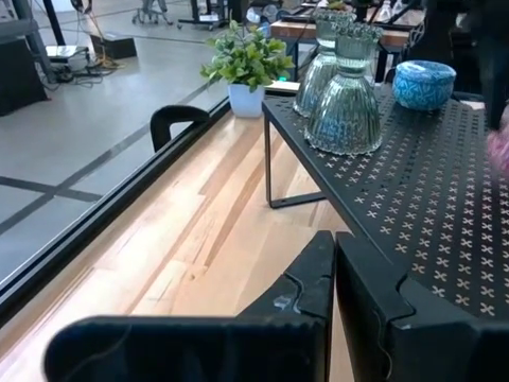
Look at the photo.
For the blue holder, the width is 6.0 cm.
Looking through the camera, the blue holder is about 35.0 cm away.
